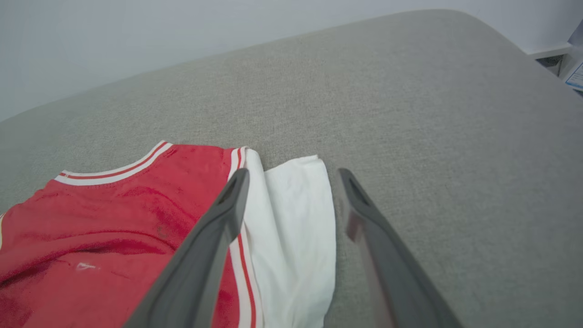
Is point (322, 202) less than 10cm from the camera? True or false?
false
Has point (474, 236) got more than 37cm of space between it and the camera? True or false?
false
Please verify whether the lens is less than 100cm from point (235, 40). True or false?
true
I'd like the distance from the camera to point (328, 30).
37cm
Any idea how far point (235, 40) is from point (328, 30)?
29cm
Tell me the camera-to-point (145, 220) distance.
19cm
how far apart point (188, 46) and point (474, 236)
66cm
